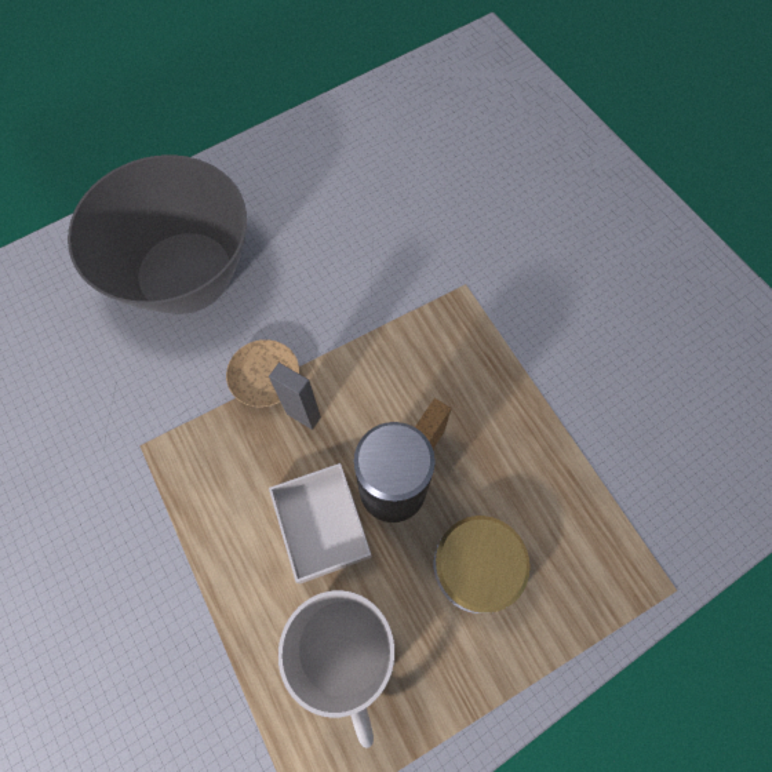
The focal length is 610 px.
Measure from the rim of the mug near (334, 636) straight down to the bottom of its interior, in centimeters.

8.0

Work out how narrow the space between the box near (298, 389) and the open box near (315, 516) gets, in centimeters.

4.9

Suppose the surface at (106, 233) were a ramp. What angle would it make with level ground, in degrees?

68

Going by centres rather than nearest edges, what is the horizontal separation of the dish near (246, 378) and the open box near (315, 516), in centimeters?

16.7

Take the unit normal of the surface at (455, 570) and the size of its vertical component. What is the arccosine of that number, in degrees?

0

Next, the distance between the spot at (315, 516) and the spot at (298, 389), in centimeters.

14.0

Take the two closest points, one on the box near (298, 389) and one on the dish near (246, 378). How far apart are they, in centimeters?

0.5

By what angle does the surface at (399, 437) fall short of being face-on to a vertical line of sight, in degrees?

0

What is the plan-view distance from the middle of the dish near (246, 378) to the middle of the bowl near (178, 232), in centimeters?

16.6

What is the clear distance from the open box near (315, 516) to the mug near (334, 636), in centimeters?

2.2

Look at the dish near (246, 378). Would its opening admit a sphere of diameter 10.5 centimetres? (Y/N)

N.

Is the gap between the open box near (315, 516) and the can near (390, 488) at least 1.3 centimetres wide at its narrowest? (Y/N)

N.

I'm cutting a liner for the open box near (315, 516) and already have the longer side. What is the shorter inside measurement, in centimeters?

6.8

